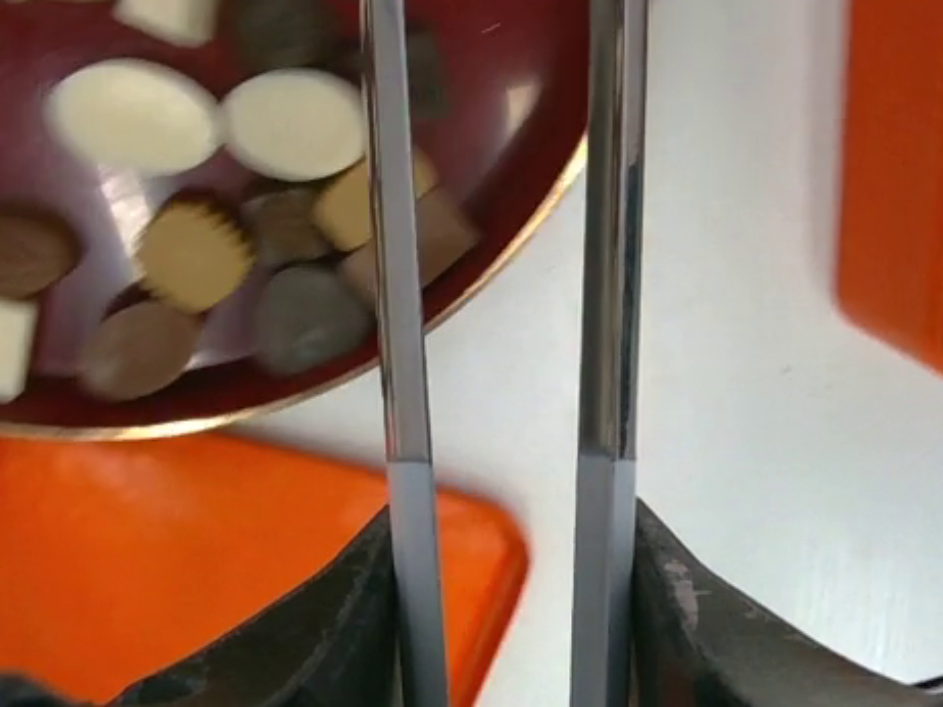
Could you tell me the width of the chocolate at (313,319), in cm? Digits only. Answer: 3.4
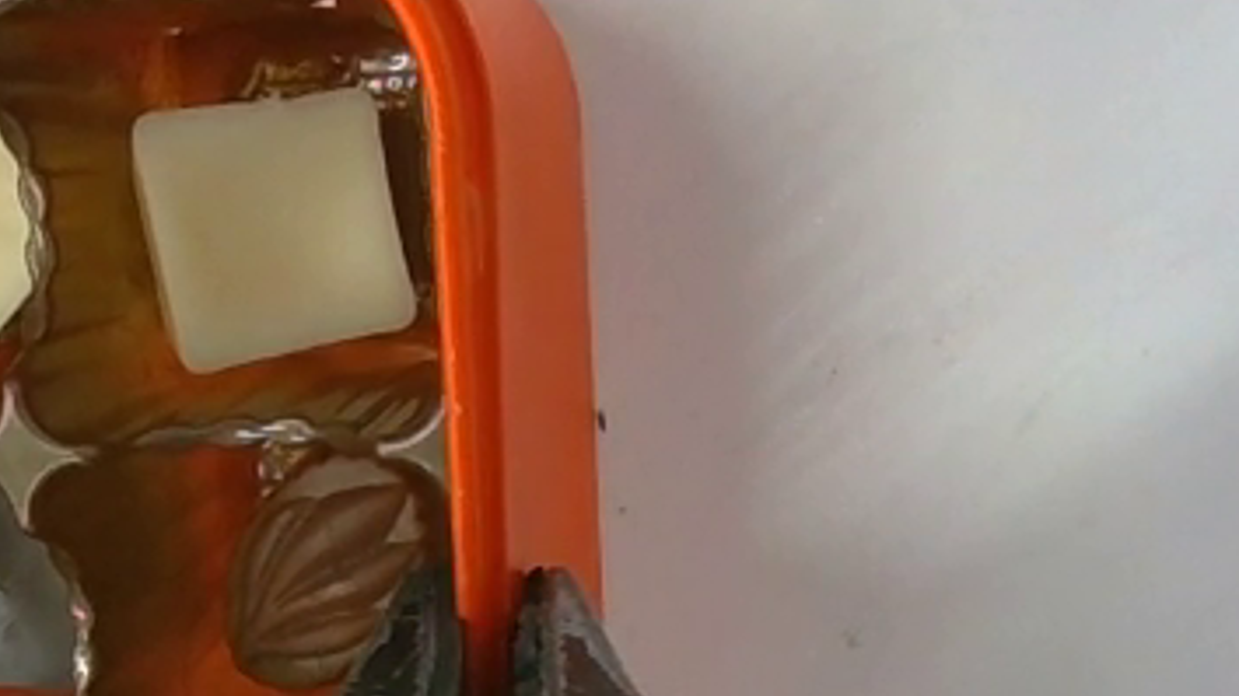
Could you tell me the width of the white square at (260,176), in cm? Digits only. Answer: 2.5
